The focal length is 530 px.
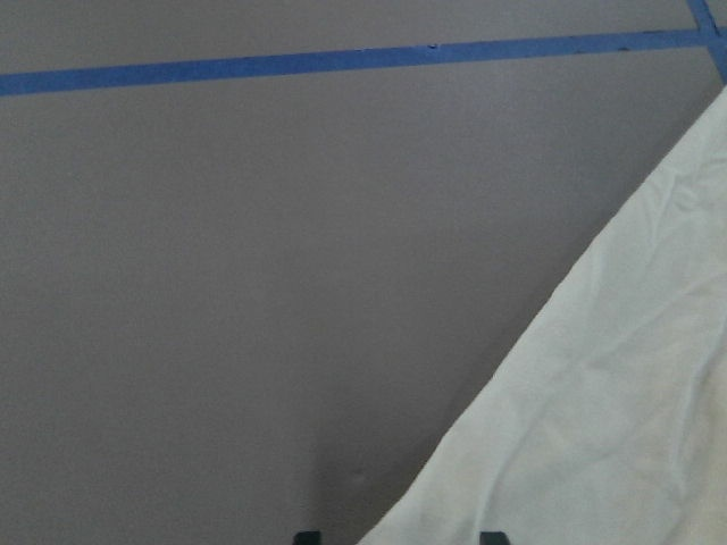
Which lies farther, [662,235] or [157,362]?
[662,235]

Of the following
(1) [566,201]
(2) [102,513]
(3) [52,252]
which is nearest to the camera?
(2) [102,513]

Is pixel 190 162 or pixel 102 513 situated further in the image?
pixel 190 162

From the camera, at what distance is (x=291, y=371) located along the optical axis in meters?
0.177

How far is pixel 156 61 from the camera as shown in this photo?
0.692ft

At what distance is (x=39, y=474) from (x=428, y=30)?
0.725 feet

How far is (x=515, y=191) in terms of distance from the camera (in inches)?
8.14

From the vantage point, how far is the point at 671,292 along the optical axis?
0.637 feet

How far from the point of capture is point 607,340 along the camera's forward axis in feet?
0.606

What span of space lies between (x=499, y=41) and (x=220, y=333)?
0.559 ft

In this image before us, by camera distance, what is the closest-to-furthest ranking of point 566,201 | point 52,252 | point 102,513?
point 102,513, point 52,252, point 566,201

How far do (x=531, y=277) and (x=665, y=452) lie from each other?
0.072 meters

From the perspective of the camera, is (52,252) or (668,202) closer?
(52,252)

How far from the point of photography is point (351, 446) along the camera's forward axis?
171mm

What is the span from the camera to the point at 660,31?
0.793 ft

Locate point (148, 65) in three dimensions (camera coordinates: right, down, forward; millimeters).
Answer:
(-86, -84, 210)

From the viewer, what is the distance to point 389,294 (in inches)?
7.42

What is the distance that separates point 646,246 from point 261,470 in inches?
6.32

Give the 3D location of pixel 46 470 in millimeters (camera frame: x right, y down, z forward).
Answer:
(-98, 60, 161)

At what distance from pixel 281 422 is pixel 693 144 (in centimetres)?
19.8

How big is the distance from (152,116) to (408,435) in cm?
15.2

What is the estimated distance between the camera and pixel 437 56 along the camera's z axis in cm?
22.5

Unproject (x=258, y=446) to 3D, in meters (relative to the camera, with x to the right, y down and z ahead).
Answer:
(-0.034, 0.055, 0.169)
